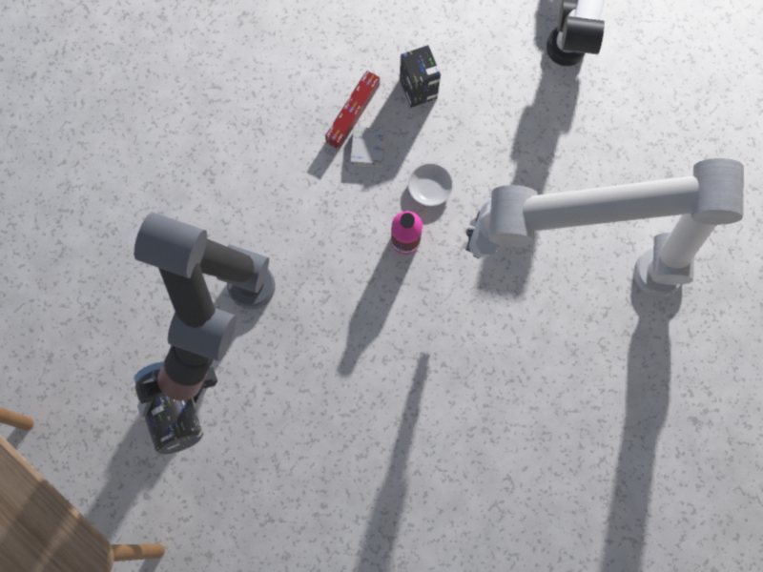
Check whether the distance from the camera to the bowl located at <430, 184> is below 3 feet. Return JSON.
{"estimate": false}
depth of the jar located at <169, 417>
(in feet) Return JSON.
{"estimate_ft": 6.0}
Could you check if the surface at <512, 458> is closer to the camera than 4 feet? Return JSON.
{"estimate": false}
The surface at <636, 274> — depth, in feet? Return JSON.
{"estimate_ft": 7.3}
